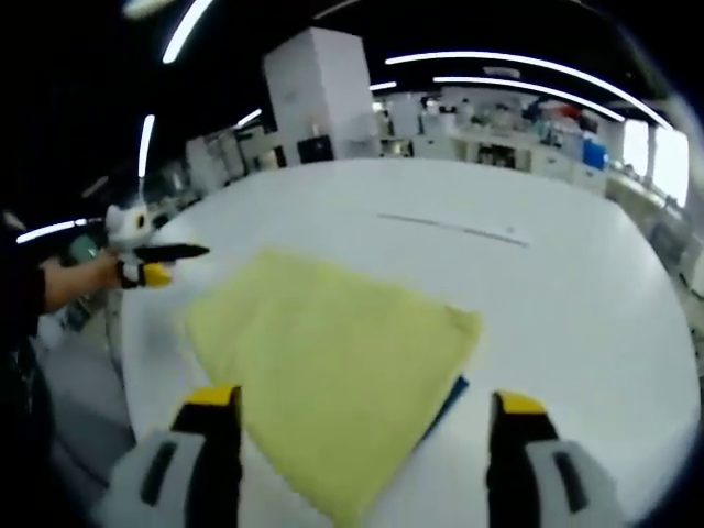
| camera distance the surface at (230, 168) minus the surface at (462, 155) | 2398 mm |
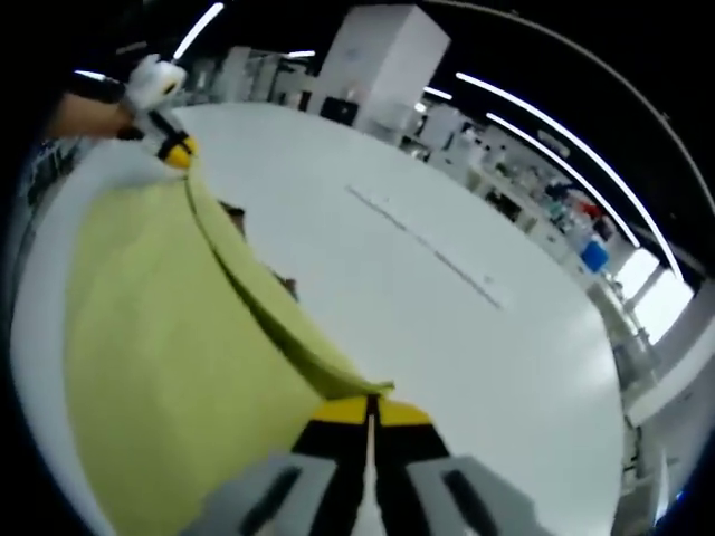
| camera distance the surface at (450, 164) minus the surface at (358, 400) | 1769 mm |
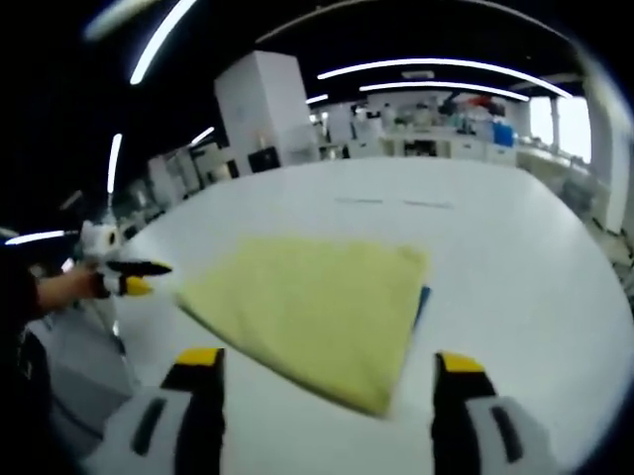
| camera distance the surface at (450, 189) minus the surface at (266, 354) | 271 mm |
